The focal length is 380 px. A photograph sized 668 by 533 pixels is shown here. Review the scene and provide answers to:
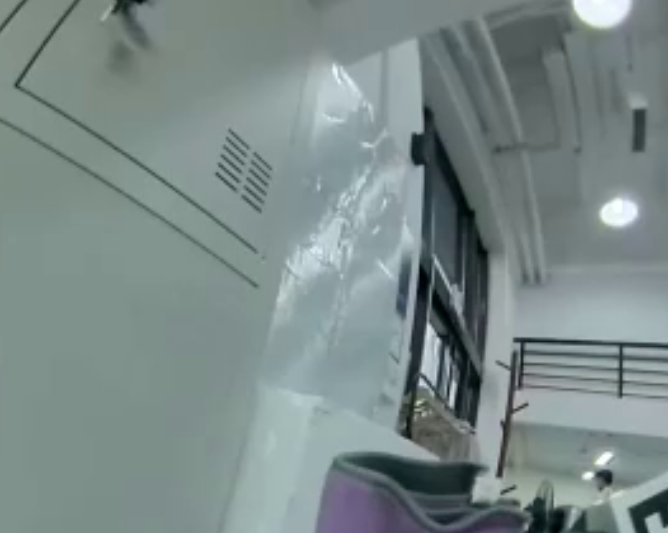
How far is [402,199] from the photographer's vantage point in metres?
0.985

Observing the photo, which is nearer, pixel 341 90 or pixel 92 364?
pixel 92 364

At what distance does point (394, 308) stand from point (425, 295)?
8.609 ft

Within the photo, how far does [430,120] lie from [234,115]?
496.1 centimetres

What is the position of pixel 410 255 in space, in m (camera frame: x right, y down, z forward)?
(0.399, -0.064, 2.202)

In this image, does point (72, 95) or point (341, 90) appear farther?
point (341, 90)

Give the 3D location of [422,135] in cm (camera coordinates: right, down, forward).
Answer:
(58.6, -83.7, 270.0)

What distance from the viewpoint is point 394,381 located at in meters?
1.857

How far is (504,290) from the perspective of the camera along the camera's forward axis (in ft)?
21.765

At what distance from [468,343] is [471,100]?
295.8 centimetres

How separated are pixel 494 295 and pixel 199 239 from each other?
6.888 m

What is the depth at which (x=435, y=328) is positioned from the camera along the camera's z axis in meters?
3.955

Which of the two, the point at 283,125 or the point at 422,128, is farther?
the point at 422,128

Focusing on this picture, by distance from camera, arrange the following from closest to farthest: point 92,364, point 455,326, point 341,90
point 92,364
point 341,90
point 455,326

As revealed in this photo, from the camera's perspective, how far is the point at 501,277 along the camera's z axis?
6767 mm

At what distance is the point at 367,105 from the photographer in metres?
0.899

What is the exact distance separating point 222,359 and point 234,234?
11.6 centimetres

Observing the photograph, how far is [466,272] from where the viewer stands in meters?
5.579

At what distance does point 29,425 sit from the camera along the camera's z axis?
0.533 ft

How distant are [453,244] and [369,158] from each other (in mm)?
4505

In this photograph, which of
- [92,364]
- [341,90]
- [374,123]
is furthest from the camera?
[374,123]

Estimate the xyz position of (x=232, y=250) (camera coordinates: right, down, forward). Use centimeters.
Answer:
(-8.9, -1.7, 34.9)

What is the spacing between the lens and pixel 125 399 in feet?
0.742
